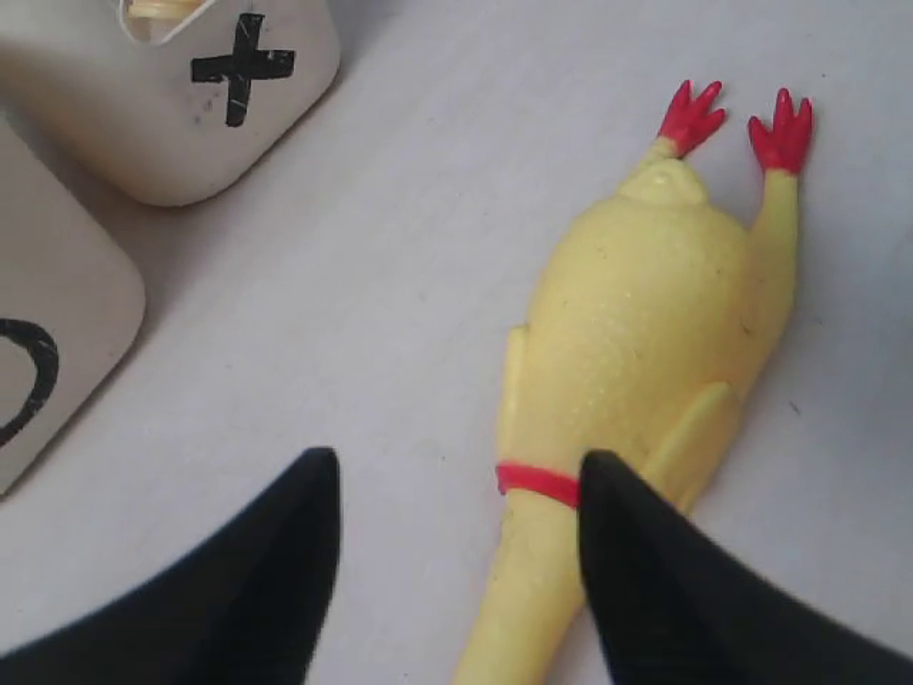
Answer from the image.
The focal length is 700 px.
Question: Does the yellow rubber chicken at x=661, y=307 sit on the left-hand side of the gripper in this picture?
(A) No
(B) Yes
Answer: (A) No

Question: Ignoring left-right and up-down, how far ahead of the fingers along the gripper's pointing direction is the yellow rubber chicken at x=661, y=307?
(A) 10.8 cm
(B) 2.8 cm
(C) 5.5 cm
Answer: (A) 10.8 cm

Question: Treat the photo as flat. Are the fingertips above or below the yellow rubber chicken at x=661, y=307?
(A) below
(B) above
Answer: (A) below

